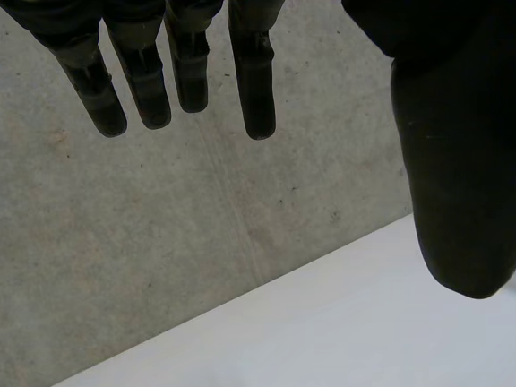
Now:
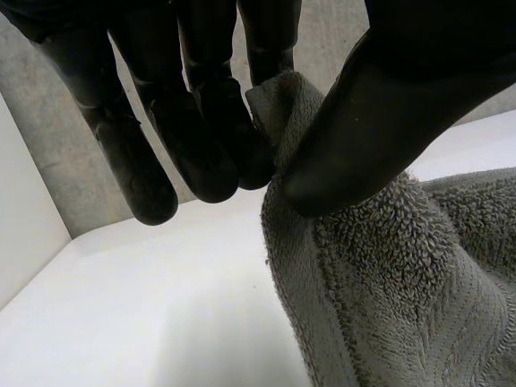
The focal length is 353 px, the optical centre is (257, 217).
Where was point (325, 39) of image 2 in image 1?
[222, 194]
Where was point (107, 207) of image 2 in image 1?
[19, 382]
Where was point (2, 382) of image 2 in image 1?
out of view
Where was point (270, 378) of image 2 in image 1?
out of view
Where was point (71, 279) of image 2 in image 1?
out of view
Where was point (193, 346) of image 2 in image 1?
out of view
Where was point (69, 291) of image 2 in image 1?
out of view
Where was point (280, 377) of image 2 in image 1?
out of view
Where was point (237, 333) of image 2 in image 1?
out of view
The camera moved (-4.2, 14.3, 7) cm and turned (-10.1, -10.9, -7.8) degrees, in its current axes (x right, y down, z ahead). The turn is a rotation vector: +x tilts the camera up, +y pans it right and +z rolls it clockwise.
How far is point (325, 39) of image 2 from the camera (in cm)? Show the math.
Same point in image 1: (222, 194)
Lens distortion: small
With the camera's turn undone = (222, 194) rotated by (10.1, 10.9, 7.8) degrees = (297, 130)
Shift in y = 130 − 39 = 91 px
Pixels from centre = 130 − 217 = -87 px
Depth = (focal length × move down − pixels from centre × move ahead) / shift = (353 × 14.3 − (-87) × 7) / 91 = (5047.9 − (-609)) / 91 = 5656.9 / 91 = 62.2 cm
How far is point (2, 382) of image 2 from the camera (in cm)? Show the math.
Same point in image 1: out of view, so can't triangulate
Depth by eye ≈ 28.7 cm
